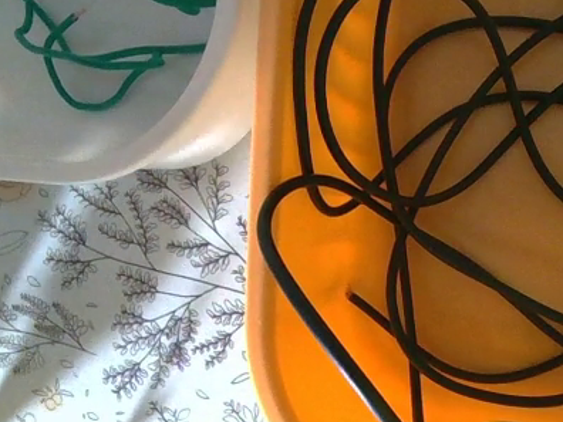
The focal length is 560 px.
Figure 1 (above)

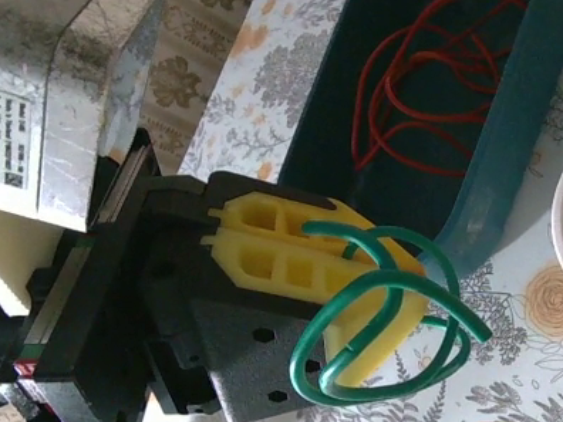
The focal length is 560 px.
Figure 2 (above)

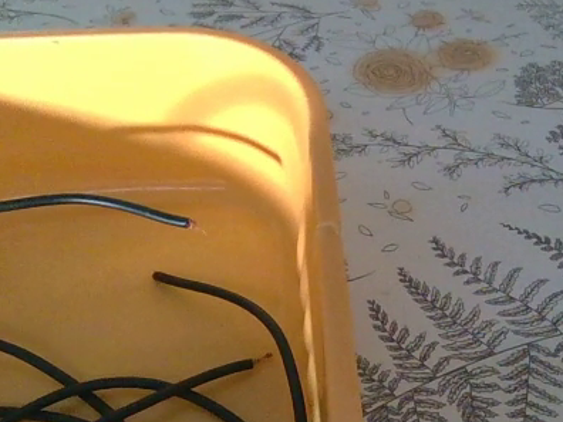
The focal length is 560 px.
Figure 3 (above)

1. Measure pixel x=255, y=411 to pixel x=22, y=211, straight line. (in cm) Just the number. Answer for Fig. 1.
12.8
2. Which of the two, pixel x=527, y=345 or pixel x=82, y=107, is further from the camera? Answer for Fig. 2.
pixel x=527, y=345
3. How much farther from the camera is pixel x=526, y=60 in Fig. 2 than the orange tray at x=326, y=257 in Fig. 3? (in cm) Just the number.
16.3
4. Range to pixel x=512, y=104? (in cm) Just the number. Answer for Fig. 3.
25.5
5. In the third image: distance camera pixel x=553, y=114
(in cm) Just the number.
24.8
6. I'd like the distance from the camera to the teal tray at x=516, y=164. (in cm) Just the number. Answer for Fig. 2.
30.3
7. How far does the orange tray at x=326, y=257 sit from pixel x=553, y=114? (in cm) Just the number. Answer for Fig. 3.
18.4
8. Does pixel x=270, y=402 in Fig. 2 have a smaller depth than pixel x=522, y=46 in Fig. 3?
yes
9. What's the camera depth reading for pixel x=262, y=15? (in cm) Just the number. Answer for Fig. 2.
65.4
